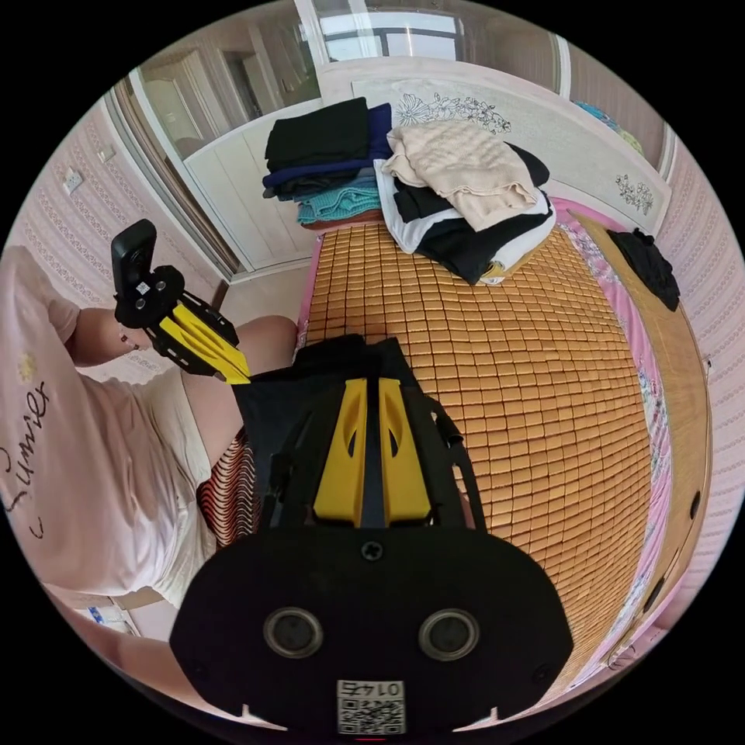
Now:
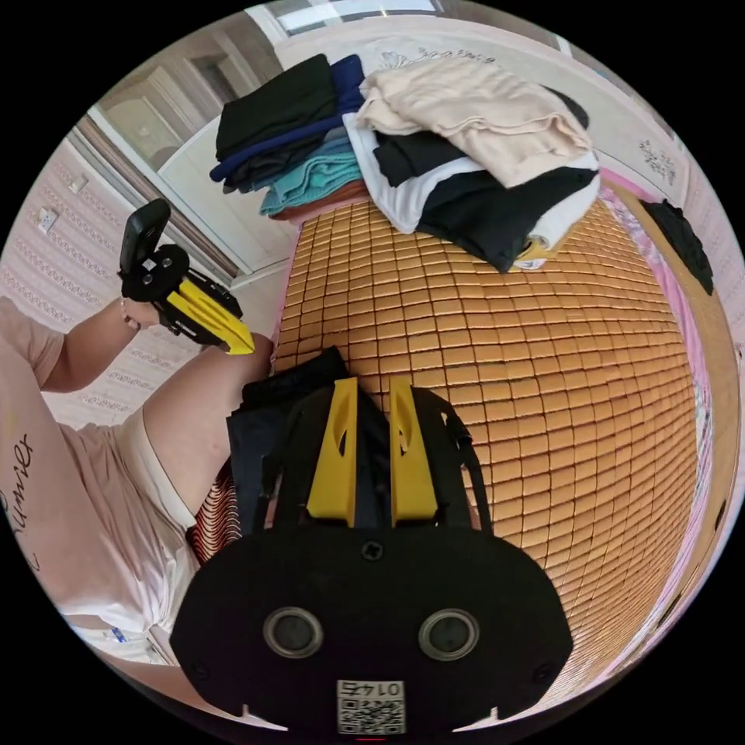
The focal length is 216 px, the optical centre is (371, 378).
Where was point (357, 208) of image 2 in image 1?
[369, 228]
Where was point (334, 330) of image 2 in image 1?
[354, 314]
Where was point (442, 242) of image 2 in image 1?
[432, 262]
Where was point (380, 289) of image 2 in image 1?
[387, 290]
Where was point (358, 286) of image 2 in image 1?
[371, 287]
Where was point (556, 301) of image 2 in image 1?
[509, 306]
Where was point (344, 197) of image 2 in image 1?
[363, 219]
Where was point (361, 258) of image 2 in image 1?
[373, 267]
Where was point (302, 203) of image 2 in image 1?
[330, 219]
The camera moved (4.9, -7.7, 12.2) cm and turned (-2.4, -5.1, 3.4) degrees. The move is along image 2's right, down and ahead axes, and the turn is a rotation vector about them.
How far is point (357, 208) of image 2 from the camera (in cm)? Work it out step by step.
Match in image 1: (369, 228)
Lens distortion: too large to triangulate
Depth by eye: about 39.2 cm
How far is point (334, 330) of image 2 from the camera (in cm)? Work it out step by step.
Match in image 1: (354, 314)
Lens distortion: small
Corrected for the turn = (354, 314) rotated by (2.4, 5.1, -3.4) degrees = (369, 305)
Shift in x = 369 - 334 = 35 px
Pixels from centre = 369 - 371 = -2 px
Depth = (focal length * move right - pixels from centre * move ahead) / shift = (216 * 4.9 - (-2) * 12.2) / 35 = (1058.4 - (-24.4)) / 35 = 1082.8 / 35 = 30.9 cm
